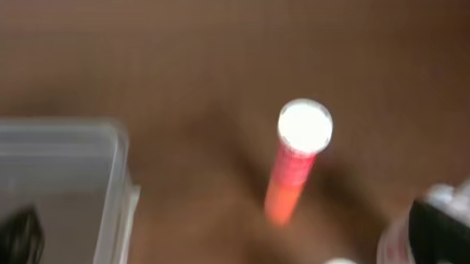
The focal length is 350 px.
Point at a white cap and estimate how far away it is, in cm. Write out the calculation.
Pixel: (304, 127)
Endpoints: (278, 126), (332, 126)
Apparent size = 332 − 278 = 54 px
Actual size ≈ 3.4 cm
Depth = focal length × actual size / apparent size = 350 × 3.4 / 54 = 22.0 cm
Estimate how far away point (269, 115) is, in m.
0.402
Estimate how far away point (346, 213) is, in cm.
32.7
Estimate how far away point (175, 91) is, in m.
0.428
